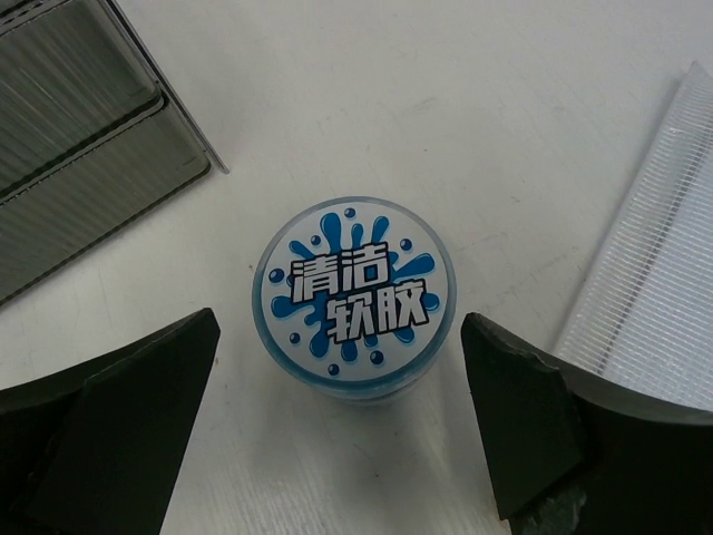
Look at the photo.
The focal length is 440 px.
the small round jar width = 0.066 meters
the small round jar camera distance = 0.139 meters
